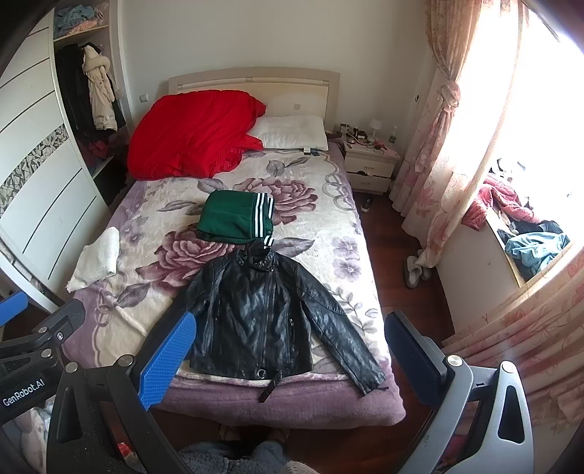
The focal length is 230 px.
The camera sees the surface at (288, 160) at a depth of 141.7 cm.
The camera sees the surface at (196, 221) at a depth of 104.5 cm.
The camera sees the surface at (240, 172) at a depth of 132.1 cm.
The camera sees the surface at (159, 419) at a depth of 79.4 cm.
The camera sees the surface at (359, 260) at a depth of 97.7 cm.
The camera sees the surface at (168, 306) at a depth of 76.6 cm.
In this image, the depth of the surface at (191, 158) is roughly 121.4 cm.
